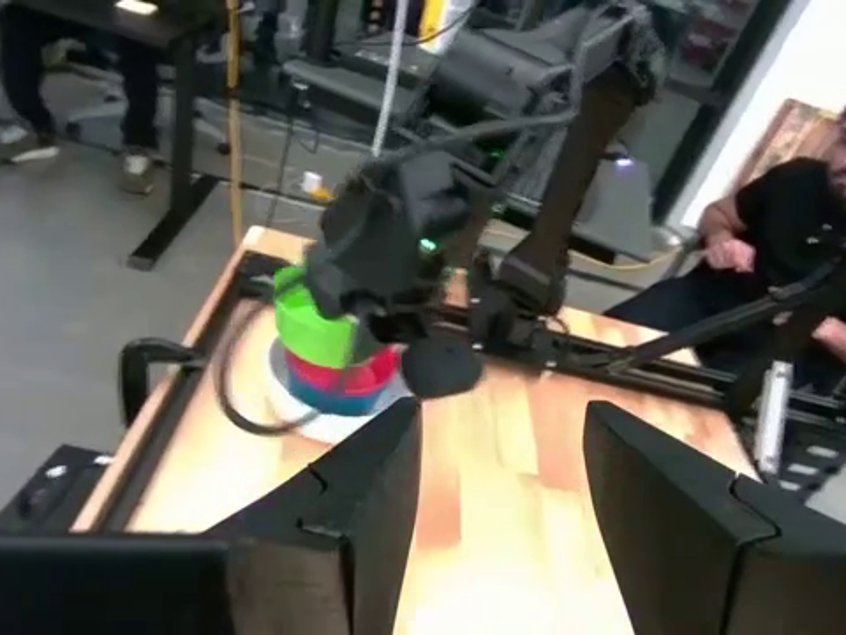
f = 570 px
Determine the left-right offset of the red bowl near (376, 371) from the fingertips. A rough figure will do. Tell me briefly. Answer: 79 millimeters left, roughly.
Along the approach vector, what's the offset from the TCP to the red bowl near (376, 371)? A rough figure will do. Answer in a sentence. Answer: That'd be 381 millimeters.
